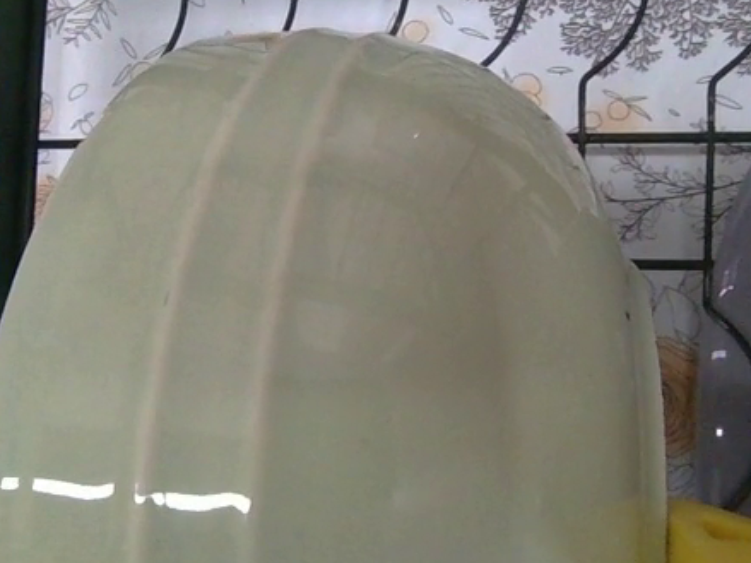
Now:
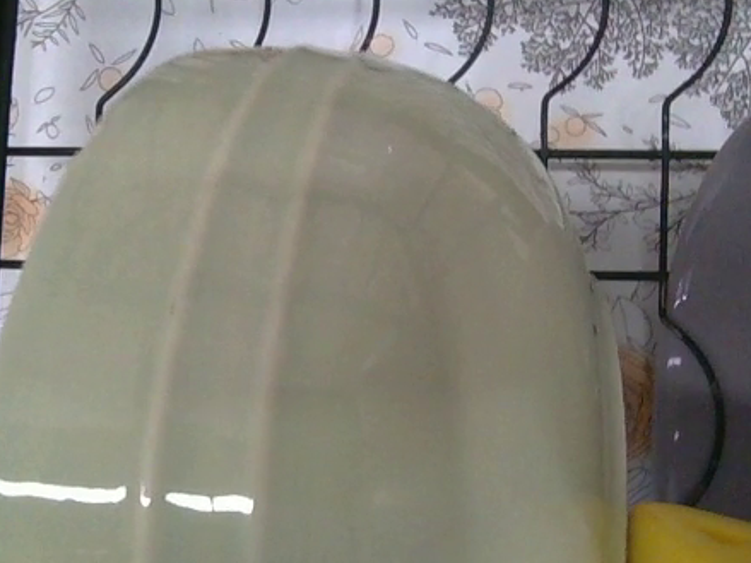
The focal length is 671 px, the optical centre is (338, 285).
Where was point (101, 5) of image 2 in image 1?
[132, 0]
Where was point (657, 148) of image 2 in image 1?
[704, 130]
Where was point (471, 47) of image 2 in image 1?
[507, 30]
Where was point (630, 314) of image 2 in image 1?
[677, 305]
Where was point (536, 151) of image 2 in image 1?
[572, 136]
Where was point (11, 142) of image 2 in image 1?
[42, 137]
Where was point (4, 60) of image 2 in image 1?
[36, 58]
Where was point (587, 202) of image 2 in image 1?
[631, 190]
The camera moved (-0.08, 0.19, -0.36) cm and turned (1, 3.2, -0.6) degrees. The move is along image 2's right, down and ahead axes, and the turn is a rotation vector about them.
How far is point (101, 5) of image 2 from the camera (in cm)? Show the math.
Same point in image 1: (132, 0)
Lens distortion: small
With the camera's turn undone = (132, 0) rotated by (-1, -3.2, 0.6) degrees = (95, 6)
Parallax in x = 95 − 101 = -6 px, too small to triangulate
Depth ≈ 24.4 cm
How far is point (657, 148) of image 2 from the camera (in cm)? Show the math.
Same point in image 1: (704, 130)
Lens distortion: small
With the camera's turn undone = (704, 130) rotated by (-1, -3.2, 0.6) degrees = (657, 150)
Parallax in y = 150 − 148 = 2 px, too small to triangulate
Depth ≈ 22.2 cm
